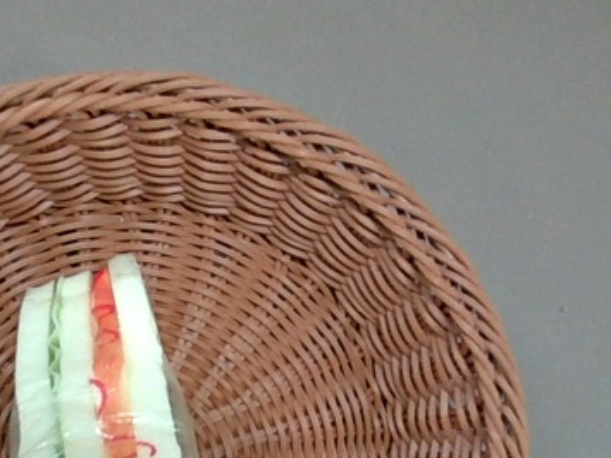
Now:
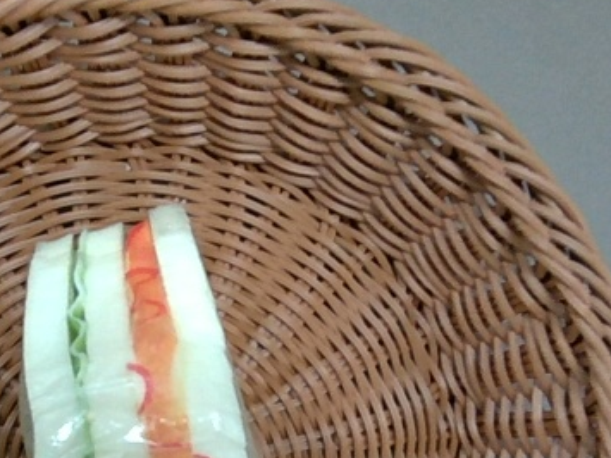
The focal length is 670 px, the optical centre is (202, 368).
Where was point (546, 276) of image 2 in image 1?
[442, 305]
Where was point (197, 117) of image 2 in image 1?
[175, 181]
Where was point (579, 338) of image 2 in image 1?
[468, 352]
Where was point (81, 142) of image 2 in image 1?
[85, 200]
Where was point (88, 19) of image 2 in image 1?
[91, 115]
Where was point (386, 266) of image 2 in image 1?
[328, 294]
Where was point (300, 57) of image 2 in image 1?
[252, 140]
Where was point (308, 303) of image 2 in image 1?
[265, 325]
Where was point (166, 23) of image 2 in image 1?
[149, 117]
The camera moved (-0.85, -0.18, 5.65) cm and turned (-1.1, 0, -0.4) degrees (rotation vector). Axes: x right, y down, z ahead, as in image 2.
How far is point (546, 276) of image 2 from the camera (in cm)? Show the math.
Match in image 1: (442, 305)
Lens distortion: small
With the camera's turn undone = (442, 305) rotated by (1.1, 0, 0.4) degrees = (443, 294)
Parallax in x = 443 − 546 = -103 px
Pixels from centre = 443 − 202 = 241 px
Depth = (focal length × move right − pixels from centre × move ahead) / parallax = (670 × (-0.85) − 241 × 5.65) / (-103) = (-569.5 − 1361.65) / (-103) = -1931.15 / (-103) = 18.7 cm
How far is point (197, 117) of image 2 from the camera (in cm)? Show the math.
Match in image 1: (175, 181)
Lens distortion: small
With the camera's turn undone = (175, 181) rotated by (1.1, 0, 0.4) degrees = (176, 167)
Parallax in y = 167 − 117 = 50 px
Pixels from centre = 167 − 368 = -201 px
Depth = (focal length × move down − pixels from centre × move ahead) / parallax = (670 × (-0.18) − (-201) × 5.65) / 50 = (-120.6 − (-1135.65)) / 50 = 1015.05 / 50 = 20.3 cm
